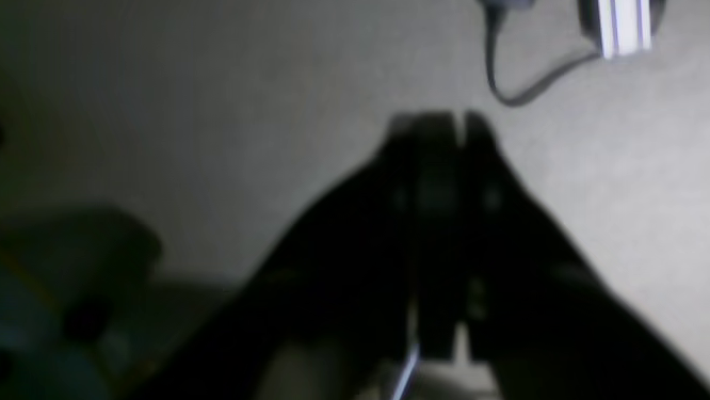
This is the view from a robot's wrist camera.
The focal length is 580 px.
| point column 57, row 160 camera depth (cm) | 102.1 |
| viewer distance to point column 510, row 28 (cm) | 77.5 |
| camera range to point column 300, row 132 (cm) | 92.0 |
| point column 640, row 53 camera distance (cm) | 76.7 |
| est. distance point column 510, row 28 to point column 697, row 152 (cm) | 36.6 |
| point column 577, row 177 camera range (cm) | 90.0 |
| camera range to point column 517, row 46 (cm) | 78.7 |
